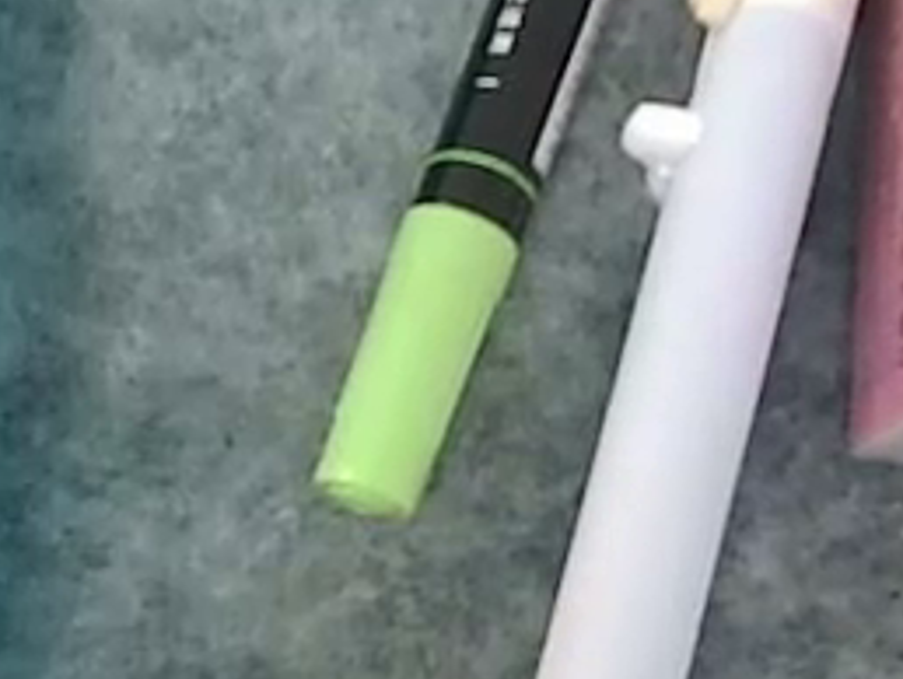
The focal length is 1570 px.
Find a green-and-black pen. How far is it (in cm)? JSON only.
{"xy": [456, 250], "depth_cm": 13.3}
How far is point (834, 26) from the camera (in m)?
0.139
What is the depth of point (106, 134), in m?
0.145
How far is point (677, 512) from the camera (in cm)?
13.4
